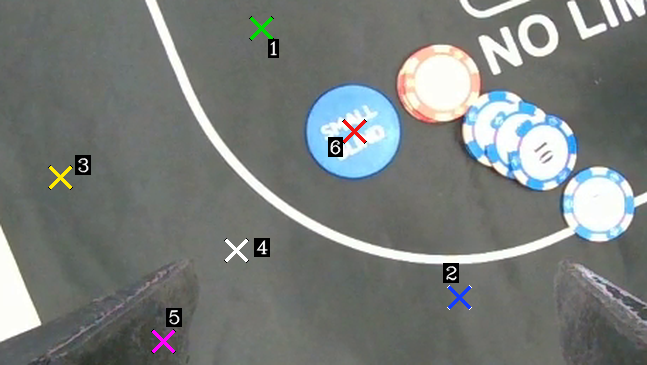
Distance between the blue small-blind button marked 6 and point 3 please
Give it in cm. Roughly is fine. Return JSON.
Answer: {"answer_cm": 15}
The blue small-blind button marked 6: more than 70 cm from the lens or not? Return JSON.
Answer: {"answer": false}
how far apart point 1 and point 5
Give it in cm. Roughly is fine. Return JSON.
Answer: {"answer_cm": 22}
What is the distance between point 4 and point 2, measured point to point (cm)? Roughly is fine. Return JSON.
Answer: {"answer_cm": 12}
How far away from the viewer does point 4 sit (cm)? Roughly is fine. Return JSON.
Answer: {"answer_cm": 32}
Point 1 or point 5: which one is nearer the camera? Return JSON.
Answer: {"answer": "point 5"}
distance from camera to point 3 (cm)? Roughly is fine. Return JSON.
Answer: {"answer_cm": 33}
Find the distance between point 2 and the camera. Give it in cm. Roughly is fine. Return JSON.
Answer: {"answer_cm": 31}
